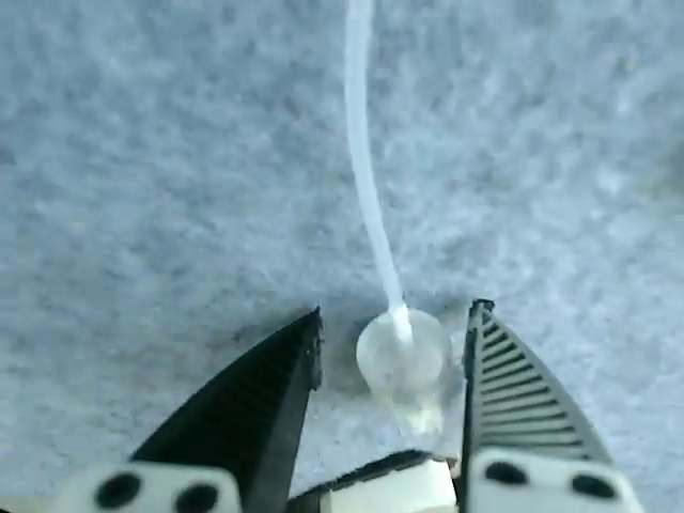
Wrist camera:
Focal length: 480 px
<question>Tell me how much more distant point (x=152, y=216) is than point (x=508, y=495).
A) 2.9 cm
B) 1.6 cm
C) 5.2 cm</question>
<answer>A</answer>
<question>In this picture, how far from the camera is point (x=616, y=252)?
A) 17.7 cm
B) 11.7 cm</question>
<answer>B</answer>
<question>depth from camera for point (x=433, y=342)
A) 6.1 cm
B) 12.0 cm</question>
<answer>B</answer>
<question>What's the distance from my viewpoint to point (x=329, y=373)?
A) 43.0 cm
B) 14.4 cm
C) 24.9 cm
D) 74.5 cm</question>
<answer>B</answer>
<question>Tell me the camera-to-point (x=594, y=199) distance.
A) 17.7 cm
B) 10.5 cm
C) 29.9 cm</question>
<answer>B</answer>
